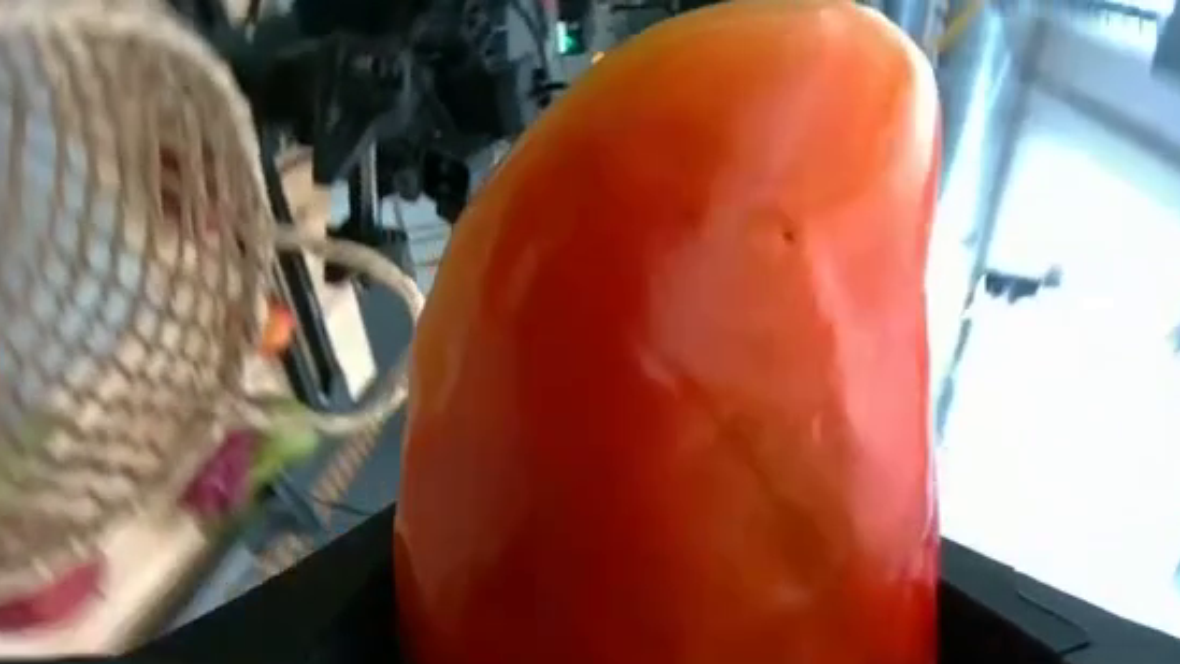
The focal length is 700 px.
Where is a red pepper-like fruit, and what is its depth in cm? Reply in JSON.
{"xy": [669, 536], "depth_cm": 6.2}
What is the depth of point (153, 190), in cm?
45.5
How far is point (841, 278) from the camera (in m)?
0.066
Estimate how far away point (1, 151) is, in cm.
44.6
